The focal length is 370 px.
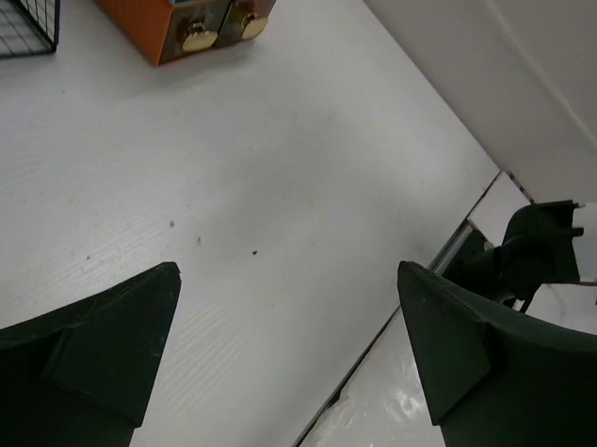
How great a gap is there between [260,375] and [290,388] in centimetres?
3.0

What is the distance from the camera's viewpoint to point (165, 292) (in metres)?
0.138

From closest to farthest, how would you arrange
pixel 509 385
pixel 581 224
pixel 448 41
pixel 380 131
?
pixel 509 385 → pixel 581 224 → pixel 380 131 → pixel 448 41

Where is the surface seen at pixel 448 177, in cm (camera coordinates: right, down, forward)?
(23.4, -7.2, 57.2)

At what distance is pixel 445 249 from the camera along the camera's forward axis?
1.633 feet

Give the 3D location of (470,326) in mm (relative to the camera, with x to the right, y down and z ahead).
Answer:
(41, 24, 86)

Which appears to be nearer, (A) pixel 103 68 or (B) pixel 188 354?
(B) pixel 188 354

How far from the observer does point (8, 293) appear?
245mm

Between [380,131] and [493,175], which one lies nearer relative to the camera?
[380,131]

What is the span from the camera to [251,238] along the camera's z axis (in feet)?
1.164

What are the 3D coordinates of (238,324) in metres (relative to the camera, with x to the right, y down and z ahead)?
(-0.051, 0.086, 0.312)

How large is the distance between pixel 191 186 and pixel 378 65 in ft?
1.383

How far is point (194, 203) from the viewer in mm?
341

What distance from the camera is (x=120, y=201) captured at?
1.009 feet

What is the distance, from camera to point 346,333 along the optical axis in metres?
0.360

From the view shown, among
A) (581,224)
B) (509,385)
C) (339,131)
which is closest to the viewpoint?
(509,385)

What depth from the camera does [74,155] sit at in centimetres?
30.5

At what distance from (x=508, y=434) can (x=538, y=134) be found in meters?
0.681

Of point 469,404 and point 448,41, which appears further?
point 448,41

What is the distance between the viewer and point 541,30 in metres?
0.555

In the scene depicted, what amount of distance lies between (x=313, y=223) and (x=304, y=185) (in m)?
0.047

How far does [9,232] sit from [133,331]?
0.709 ft
